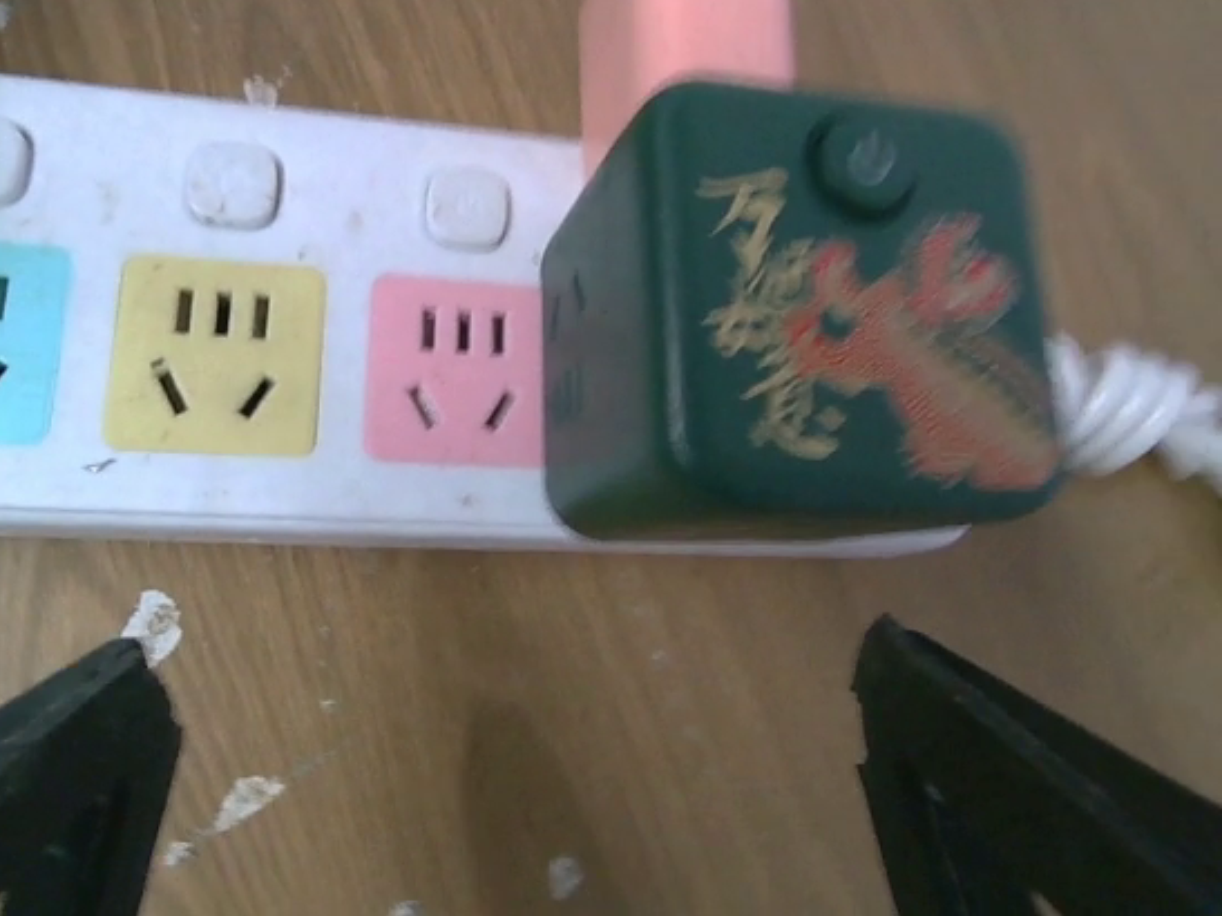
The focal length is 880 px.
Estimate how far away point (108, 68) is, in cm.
18.7
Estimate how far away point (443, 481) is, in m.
0.15
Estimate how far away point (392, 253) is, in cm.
15.7
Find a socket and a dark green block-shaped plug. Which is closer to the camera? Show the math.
Socket: at (217, 360), depth ~ 14.6 cm
Dark green block-shaped plug: at (791, 302), depth ~ 10.4 cm
Depths: 10.4 < 14.6
Closer to the camera: dark green block-shaped plug
